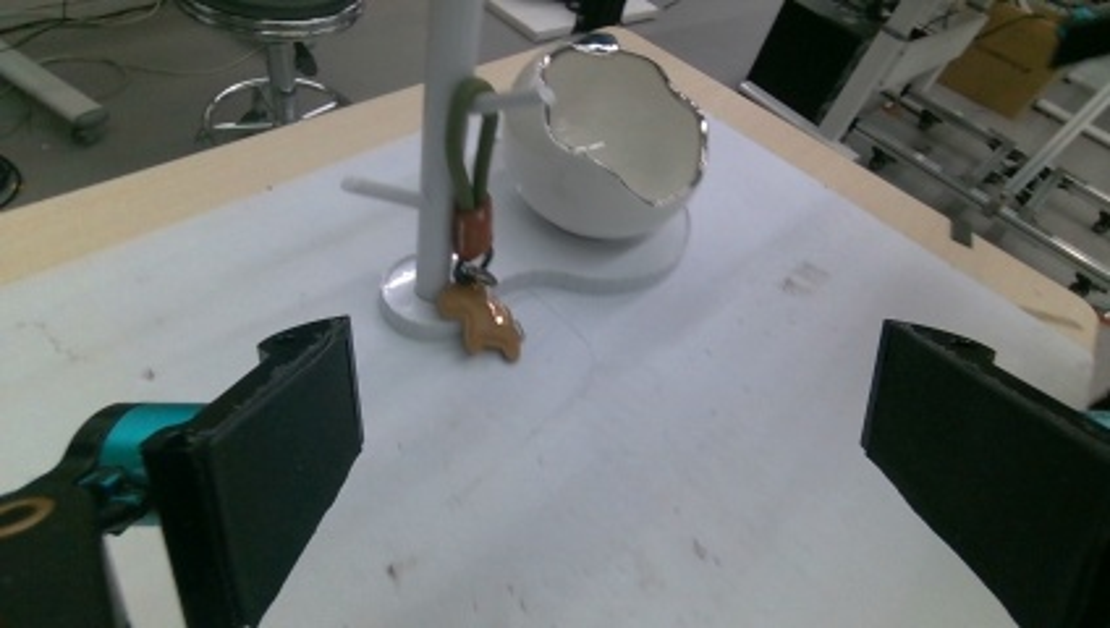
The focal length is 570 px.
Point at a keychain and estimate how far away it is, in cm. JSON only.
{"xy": [467, 304], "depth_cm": 31.9}
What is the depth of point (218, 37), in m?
1.664
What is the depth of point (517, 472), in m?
0.287
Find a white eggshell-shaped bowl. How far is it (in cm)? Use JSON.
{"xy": [611, 111], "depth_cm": 40.0}
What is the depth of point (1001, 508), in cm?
6.8
